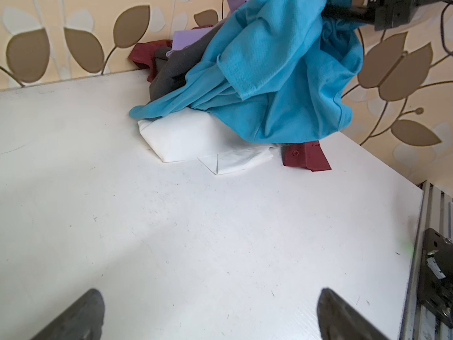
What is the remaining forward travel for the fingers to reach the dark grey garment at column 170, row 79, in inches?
13.9 inches
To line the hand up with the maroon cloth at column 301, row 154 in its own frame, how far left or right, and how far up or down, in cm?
right 20.5 centimeters, down 8.5 centimeters
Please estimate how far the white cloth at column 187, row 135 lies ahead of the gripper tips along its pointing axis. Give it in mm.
311 millimeters
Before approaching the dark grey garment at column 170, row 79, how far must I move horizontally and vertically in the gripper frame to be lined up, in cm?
left 6.7 centimeters, up 6.2 centimeters
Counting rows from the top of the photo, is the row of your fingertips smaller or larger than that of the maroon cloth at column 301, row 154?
larger
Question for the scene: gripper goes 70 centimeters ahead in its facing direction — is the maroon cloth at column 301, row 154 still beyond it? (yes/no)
no
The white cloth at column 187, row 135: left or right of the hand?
left
